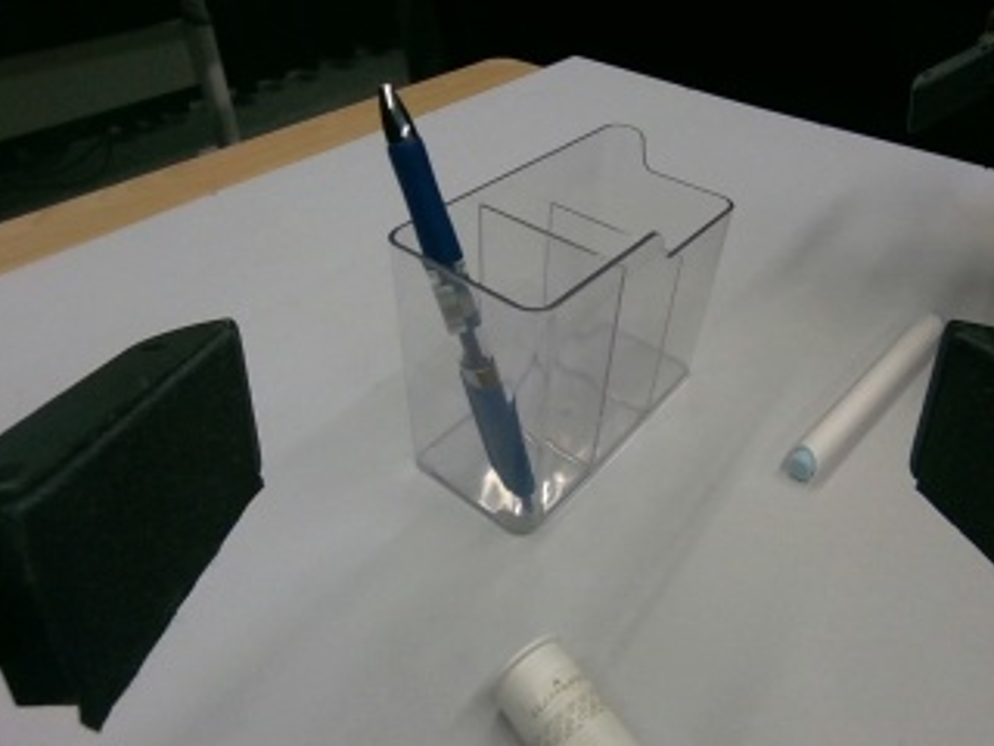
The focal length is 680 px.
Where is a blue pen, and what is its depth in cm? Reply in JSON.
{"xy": [495, 408], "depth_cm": 21.3}
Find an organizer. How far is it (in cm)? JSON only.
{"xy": [557, 331], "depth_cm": 18.9}
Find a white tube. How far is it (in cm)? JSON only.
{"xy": [824, 446], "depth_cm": 27.5}
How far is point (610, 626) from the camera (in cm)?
22.3
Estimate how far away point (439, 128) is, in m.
0.52
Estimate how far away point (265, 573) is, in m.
0.23
